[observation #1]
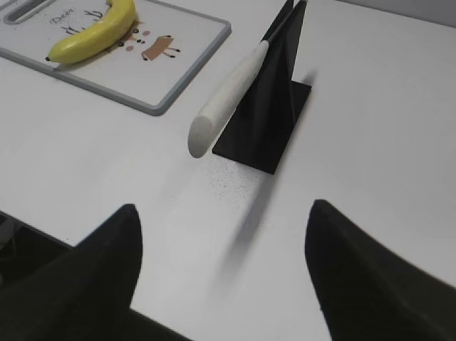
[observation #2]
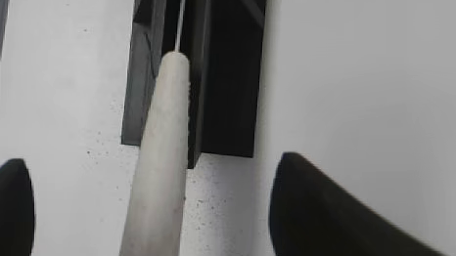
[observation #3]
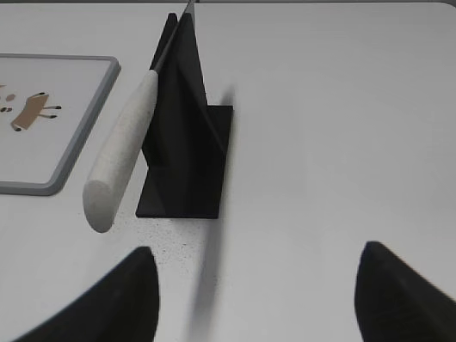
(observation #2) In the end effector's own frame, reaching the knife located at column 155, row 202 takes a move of 0.0 inches to the right, 0.6 inches down and 0.6 inches forward.
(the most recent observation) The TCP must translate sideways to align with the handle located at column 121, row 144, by 3.1 inches to the left.
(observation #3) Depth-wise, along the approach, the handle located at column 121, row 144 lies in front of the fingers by 5.6 inches.
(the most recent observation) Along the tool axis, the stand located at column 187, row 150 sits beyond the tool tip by 10.7 inches.
